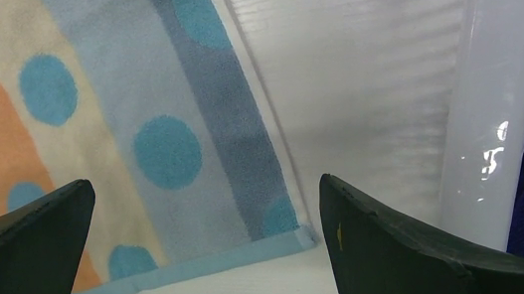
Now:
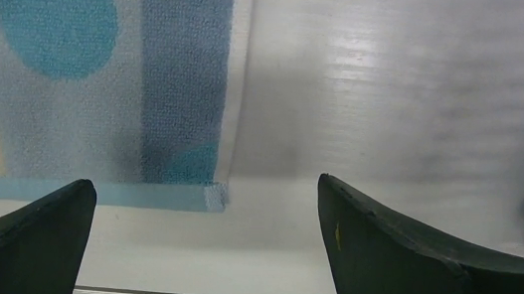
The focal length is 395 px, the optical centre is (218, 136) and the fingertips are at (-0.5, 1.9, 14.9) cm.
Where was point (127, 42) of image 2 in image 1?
[207, 151]
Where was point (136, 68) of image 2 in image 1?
[218, 164]
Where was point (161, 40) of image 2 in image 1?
[225, 142]
